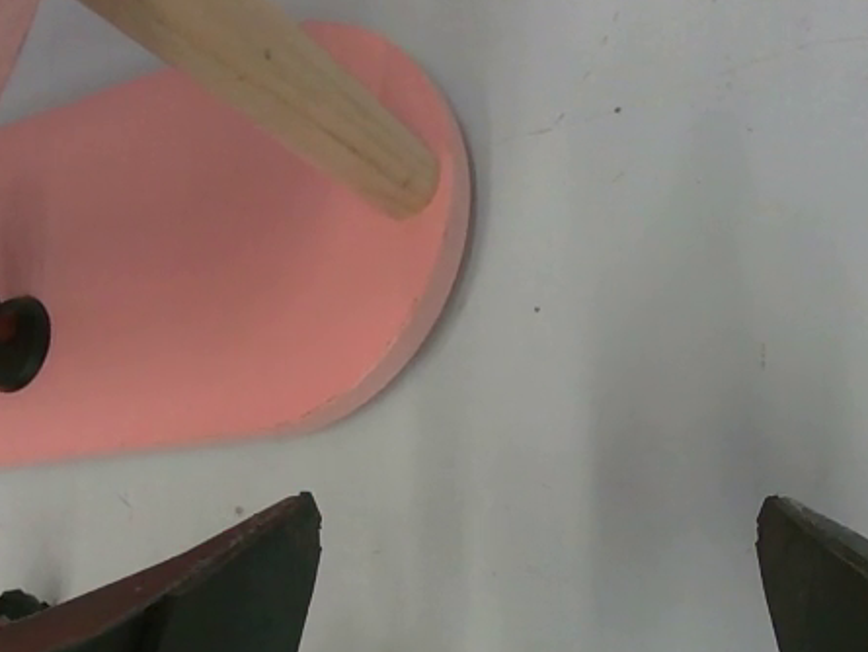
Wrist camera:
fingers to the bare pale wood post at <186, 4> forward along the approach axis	10.8 cm.
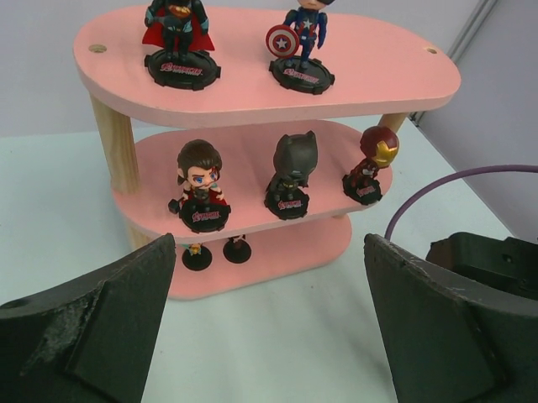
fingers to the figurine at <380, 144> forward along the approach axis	21.8 cm.
